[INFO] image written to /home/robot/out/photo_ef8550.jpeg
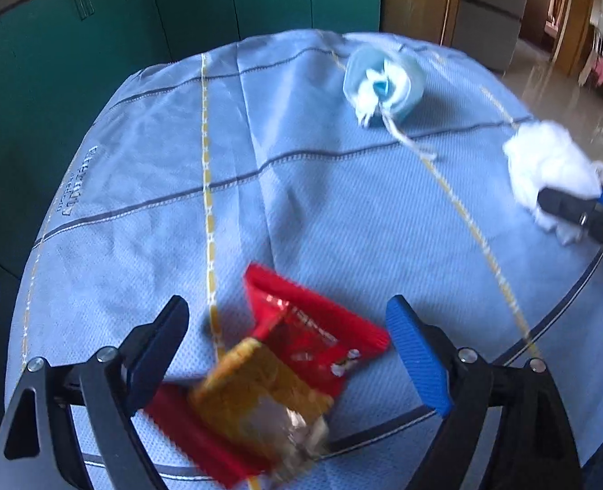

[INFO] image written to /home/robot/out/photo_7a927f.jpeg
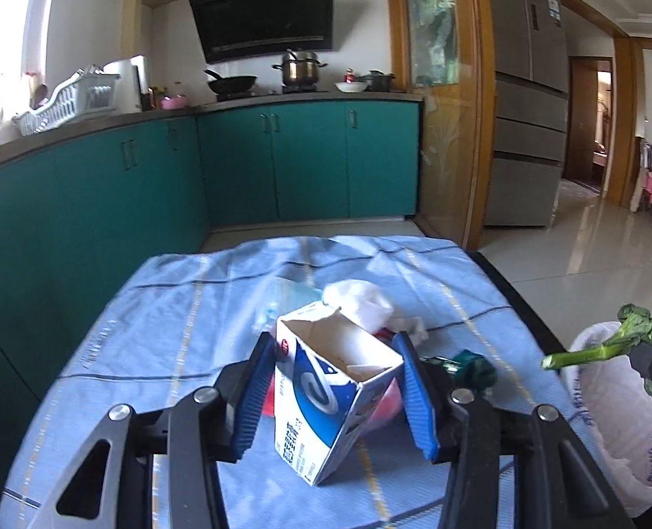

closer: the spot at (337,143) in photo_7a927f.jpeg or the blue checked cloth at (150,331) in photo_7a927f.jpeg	The blue checked cloth at (150,331) in photo_7a927f.jpeg.
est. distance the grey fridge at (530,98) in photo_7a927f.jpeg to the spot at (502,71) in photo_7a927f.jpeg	9.9 inches.
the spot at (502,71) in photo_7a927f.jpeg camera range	47.7 inches.
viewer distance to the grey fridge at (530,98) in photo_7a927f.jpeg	50.1 inches.
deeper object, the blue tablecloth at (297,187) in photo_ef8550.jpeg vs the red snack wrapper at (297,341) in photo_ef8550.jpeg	The blue tablecloth.
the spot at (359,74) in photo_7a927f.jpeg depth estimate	70.5 inches.
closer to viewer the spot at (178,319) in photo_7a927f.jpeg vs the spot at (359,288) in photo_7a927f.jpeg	The spot at (359,288) in photo_7a927f.jpeg.
